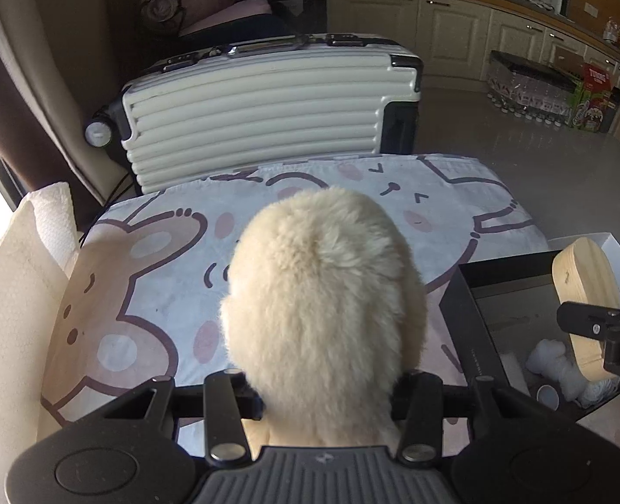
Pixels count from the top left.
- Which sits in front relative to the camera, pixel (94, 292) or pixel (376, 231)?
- Pixel (376, 231) sits closer.
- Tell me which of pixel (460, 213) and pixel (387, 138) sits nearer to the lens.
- I'd say pixel (460, 213).
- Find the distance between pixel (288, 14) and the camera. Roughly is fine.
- Around 83 cm.
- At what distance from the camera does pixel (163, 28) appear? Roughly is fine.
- Around 50 cm.
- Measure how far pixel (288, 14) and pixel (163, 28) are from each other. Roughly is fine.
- The distance is about 49 cm.
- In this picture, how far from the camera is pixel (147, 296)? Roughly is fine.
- Looks like 37 cm.
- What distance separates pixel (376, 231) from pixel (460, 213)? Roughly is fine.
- Around 37 cm, point to point.
